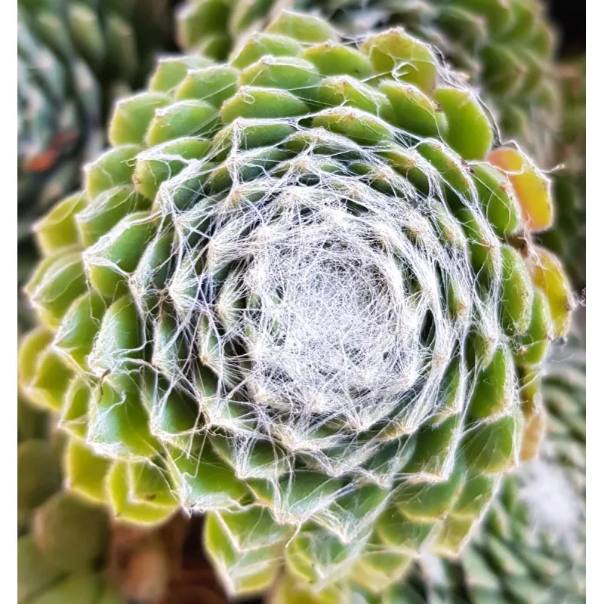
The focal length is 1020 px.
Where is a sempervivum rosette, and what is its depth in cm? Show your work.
Location: (297, 307)
Opposite edges: (261, 588), (329, 26)
Apparent size = √((329 - 261)² + (588 - 26)²) = 566 px
True size ≈ 5.3 cm
Depth = focal length × true size / apparent size = 1020 × 5.3 / 566 = 9.6 cm
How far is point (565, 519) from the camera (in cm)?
12.2
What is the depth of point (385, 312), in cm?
9.5
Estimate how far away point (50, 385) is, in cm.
10.6
